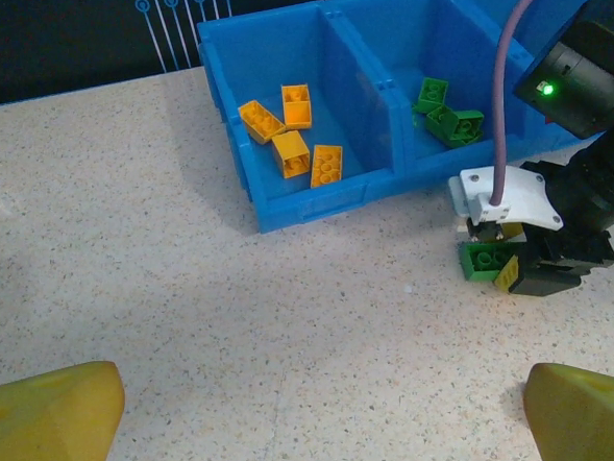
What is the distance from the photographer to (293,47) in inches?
19.62

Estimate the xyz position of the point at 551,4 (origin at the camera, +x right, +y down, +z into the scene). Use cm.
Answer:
(31.7, -29.2, 51.7)

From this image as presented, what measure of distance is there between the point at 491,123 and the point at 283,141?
0.794 ft

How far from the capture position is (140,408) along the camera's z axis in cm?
33.6

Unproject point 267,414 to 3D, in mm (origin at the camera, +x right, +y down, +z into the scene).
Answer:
(-33, 152, 332)

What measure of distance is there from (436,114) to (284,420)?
389 mm

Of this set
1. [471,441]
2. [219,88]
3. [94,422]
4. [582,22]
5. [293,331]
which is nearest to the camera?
[94,422]

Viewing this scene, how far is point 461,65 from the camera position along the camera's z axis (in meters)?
0.491

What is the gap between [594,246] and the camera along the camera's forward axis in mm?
309

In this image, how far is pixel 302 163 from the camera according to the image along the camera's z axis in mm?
469

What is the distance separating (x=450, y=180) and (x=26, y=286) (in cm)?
41.1

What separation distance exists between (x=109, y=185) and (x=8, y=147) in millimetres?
157

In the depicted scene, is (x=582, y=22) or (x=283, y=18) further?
(x=283, y=18)

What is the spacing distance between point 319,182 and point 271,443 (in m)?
0.260

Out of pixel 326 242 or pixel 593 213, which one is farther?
pixel 326 242

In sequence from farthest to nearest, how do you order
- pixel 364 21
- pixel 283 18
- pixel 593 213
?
1. pixel 364 21
2. pixel 283 18
3. pixel 593 213

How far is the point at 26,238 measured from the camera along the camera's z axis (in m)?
0.434

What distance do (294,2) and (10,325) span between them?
53.4 cm

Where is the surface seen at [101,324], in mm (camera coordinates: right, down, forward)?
(-191, 88, 378)

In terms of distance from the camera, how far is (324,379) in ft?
1.137

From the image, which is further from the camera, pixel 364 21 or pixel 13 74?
pixel 13 74

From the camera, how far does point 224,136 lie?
514mm

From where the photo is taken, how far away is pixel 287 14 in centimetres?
46.6
